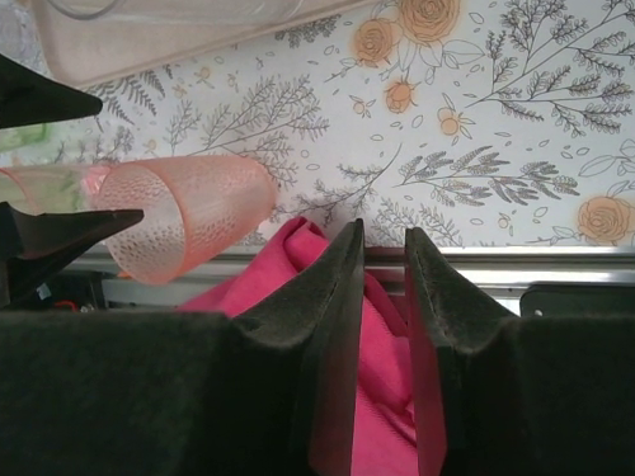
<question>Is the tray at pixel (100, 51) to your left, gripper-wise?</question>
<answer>yes</answer>
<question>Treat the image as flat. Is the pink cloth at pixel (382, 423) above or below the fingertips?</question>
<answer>The pink cloth at pixel (382, 423) appears below the fingertips in the image.</answer>
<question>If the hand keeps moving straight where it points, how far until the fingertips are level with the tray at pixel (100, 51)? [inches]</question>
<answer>Close to 10.6 inches.</answer>
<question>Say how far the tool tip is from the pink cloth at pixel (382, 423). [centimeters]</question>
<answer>Around 20.2 centimeters to the pink cloth at pixel (382, 423).</answer>
